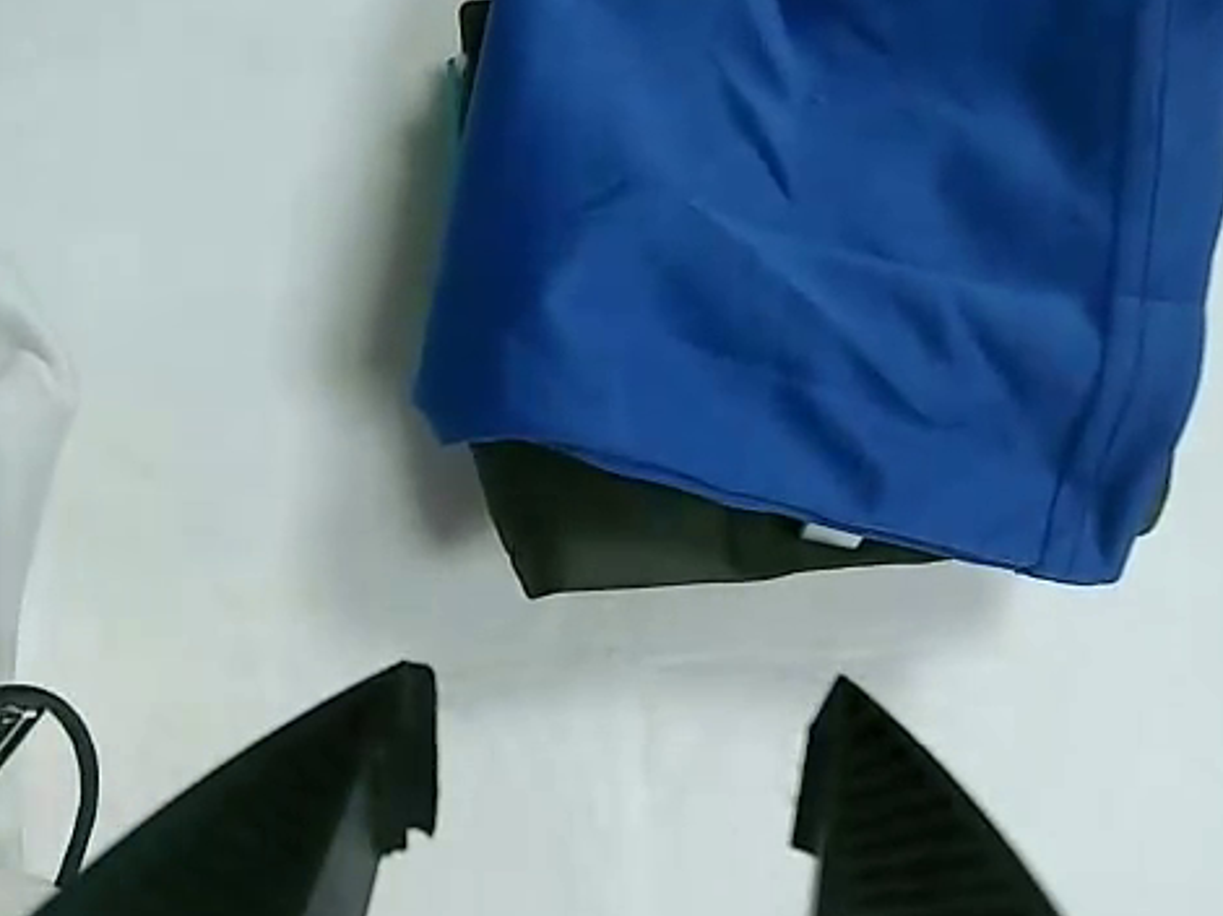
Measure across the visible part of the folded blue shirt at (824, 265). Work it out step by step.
True size ~ 16.4 cm
Endpoints: (442, 254), (1209, 277)
Apparent size = sqrt((1209 - 442)**2 + (277 - 254)**2) = 767 px
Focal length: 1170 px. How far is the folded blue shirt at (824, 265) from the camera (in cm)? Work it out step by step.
Depth = focal length * true size / apparent size = 1170 * 16.4 / 767 = 25.0 cm
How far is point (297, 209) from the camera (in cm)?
32.9
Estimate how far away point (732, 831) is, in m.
0.31
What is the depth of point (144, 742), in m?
0.31
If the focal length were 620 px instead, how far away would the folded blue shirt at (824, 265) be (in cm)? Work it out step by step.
Depth = focal length * true size / apparent size = 620 * 16.4 / 767 = 13.3 cm
